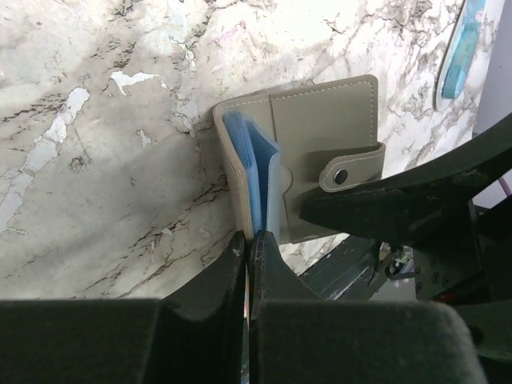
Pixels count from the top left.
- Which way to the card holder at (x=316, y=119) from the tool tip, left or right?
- Right
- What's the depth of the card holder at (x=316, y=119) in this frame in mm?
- 185 mm
